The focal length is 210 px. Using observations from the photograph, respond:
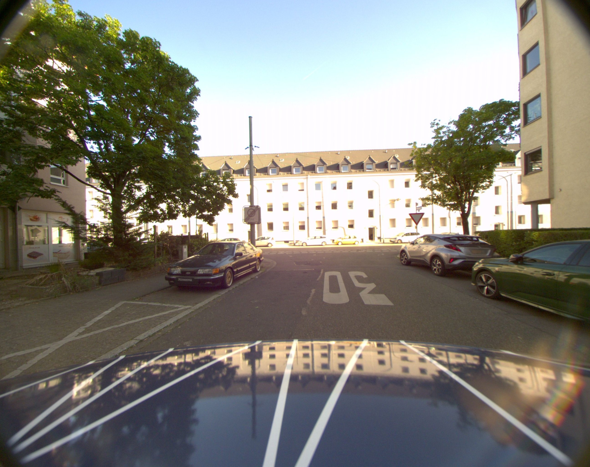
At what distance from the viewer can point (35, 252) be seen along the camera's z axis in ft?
37.2

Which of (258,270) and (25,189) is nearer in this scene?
(25,189)

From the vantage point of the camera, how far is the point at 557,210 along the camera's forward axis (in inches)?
399

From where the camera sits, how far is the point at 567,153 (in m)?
9.59

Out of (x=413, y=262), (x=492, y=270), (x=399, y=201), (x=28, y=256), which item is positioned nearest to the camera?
(x=492, y=270)

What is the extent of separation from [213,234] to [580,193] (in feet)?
117

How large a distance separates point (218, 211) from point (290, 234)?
22208mm

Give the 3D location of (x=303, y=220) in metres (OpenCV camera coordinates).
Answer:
(1.12, -2.38, 32.85)

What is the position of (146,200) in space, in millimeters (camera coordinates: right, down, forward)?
(-7820, -1852, 10788)

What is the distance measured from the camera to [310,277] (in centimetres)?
807

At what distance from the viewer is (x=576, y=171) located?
30.5 feet

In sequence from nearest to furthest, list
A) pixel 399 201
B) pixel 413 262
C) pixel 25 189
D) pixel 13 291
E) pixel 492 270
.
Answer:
pixel 492 270
pixel 25 189
pixel 13 291
pixel 413 262
pixel 399 201

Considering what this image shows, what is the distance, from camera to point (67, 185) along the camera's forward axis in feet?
41.7

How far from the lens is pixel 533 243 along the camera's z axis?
8086mm

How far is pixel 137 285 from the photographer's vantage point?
23.5ft

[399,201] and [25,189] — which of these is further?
[399,201]

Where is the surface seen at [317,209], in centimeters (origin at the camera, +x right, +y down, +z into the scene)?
(394, -468, 3761)

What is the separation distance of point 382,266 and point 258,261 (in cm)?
609

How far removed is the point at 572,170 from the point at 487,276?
1016cm

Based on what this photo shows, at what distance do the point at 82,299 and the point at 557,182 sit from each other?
64.0 feet

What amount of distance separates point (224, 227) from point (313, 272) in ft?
89.8

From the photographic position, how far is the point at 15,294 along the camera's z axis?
16.9ft

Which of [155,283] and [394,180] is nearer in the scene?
[155,283]
